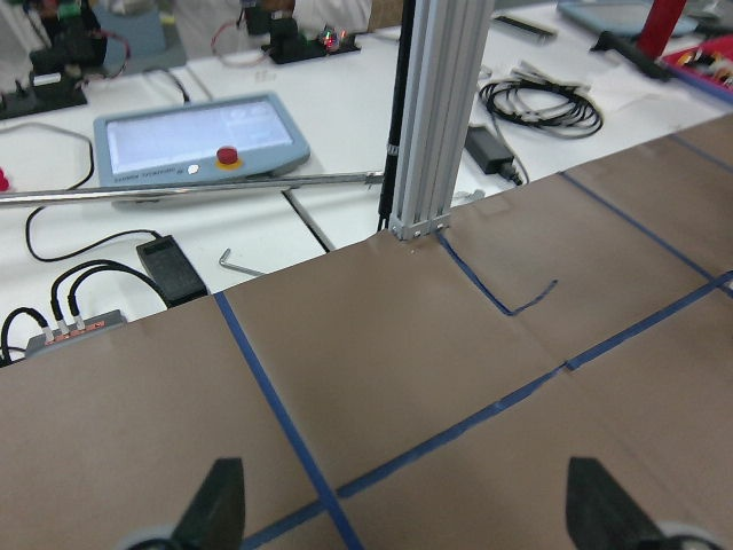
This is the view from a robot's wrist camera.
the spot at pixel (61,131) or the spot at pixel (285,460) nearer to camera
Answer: the spot at pixel (285,460)
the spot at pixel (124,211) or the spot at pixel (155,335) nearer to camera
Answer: the spot at pixel (155,335)
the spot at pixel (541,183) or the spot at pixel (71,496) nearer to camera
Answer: the spot at pixel (71,496)
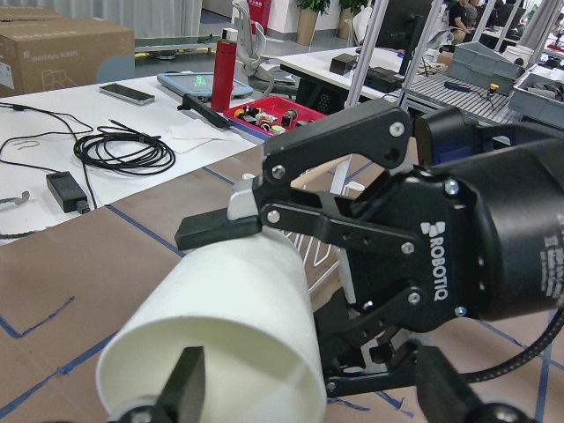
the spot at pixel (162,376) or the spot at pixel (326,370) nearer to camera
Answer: the spot at pixel (162,376)
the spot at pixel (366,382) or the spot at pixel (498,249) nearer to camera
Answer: the spot at pixel (498,249)
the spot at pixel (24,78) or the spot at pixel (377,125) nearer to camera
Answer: the spot at pixel (377,125)
